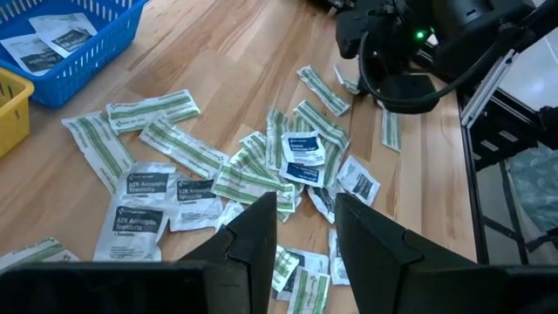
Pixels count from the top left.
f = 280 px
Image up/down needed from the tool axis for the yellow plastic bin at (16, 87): up
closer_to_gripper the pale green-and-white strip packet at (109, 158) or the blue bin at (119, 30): the pale green-and-white strip packet
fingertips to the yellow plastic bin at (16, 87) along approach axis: 11.5cm
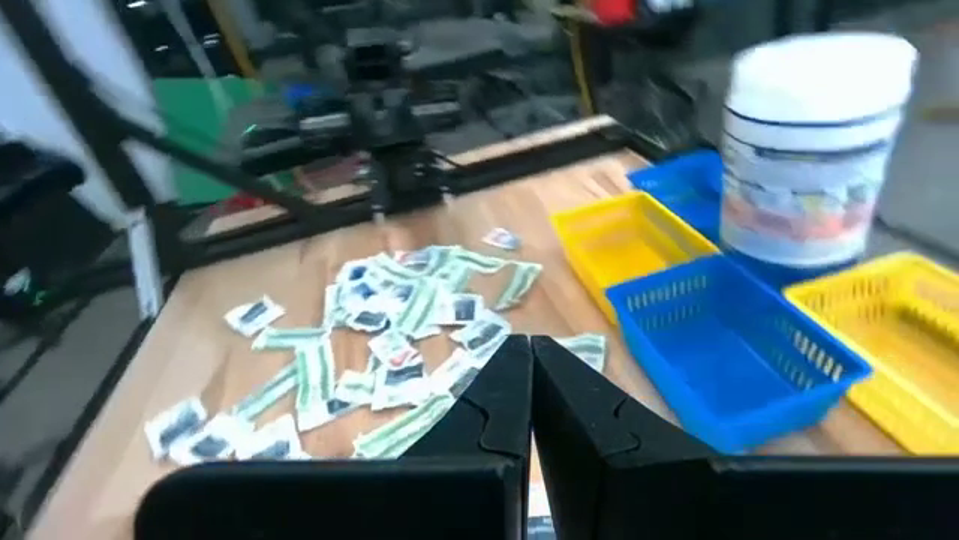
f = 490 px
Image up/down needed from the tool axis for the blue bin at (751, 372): down
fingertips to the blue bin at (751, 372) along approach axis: 22.8cm
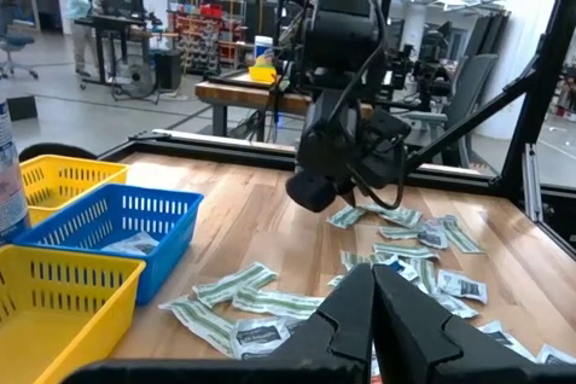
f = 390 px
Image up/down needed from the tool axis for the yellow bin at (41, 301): down
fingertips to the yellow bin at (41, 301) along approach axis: 18.1cm
